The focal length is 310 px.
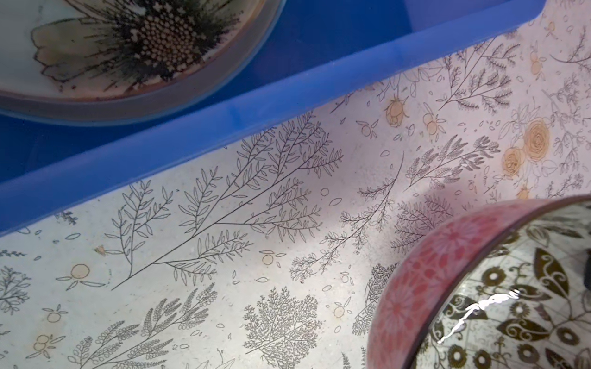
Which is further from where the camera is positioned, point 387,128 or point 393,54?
point 387,128

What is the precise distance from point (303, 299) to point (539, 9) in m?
0.220

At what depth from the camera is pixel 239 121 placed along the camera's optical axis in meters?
0.119

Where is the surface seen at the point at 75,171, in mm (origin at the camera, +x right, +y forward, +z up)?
(-66, 106, 2)

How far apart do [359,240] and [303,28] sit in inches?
5.74

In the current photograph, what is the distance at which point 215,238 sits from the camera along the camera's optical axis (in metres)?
0.213

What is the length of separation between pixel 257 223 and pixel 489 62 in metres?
0.247

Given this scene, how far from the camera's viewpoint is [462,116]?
0.888 ft

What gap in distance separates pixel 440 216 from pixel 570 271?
0.501 feet

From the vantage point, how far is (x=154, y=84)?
0.155m

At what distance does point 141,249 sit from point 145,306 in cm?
3.4

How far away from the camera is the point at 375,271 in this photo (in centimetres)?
24.8

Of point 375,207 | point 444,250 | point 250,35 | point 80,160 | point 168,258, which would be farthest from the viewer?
point 375,207

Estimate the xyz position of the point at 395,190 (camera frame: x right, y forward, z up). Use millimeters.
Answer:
(84, 252, -6)

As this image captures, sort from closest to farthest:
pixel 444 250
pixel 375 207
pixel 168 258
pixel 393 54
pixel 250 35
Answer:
pixel 444 250
pixel 393 54
pixel 250 35
pixel 168 258
pixel 375 207

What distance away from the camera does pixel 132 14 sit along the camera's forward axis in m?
0.166

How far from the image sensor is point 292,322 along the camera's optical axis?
22.8 centimetres

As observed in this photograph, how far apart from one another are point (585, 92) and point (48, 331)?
1.663ft

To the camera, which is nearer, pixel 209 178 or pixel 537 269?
pixel 537 269

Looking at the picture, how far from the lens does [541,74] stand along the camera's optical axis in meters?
0.299

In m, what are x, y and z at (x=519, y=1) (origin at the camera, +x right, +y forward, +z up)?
(0.115, 0.159, 0.087)

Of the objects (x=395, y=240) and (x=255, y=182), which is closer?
(x=255, y=182)

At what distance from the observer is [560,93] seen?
0.308 meters
